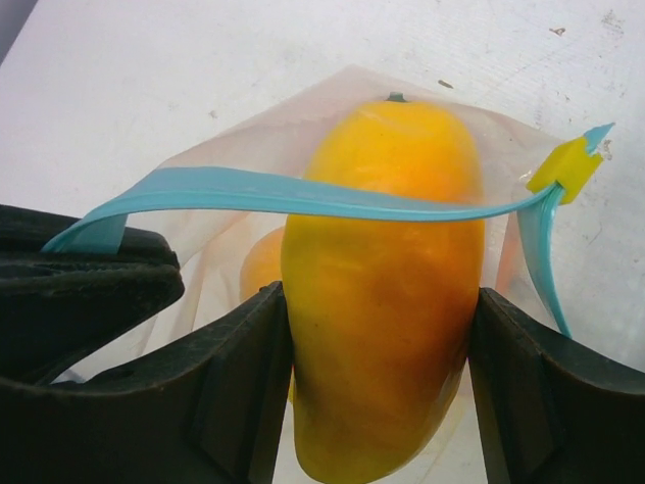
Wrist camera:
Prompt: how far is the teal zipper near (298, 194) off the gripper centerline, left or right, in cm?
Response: left: 1.6 cm

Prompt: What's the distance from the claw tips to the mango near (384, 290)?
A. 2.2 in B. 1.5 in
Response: B

